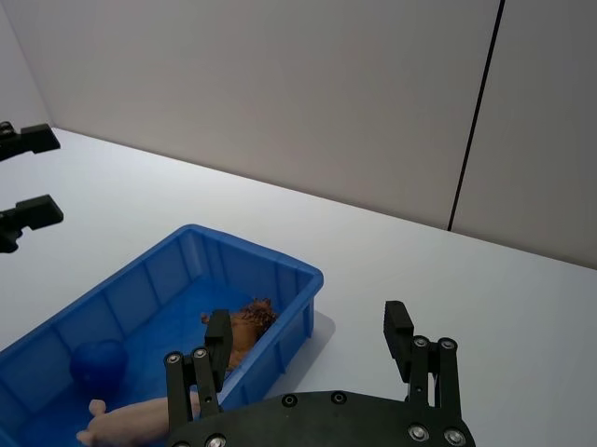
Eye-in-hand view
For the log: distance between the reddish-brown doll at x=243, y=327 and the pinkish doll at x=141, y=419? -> I get 11 centimetres.
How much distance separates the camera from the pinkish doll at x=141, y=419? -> I'd estimate 25 centimetres.
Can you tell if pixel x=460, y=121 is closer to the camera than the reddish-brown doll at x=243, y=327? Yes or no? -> No
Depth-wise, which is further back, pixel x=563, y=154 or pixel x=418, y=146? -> Pixel x=418, y=146 sits farther back.
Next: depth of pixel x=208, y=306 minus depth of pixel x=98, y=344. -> By about 8 centimetres.
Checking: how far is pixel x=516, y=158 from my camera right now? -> The depth is 42 centimetres.
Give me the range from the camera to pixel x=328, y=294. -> Maybe 42 centimetres.
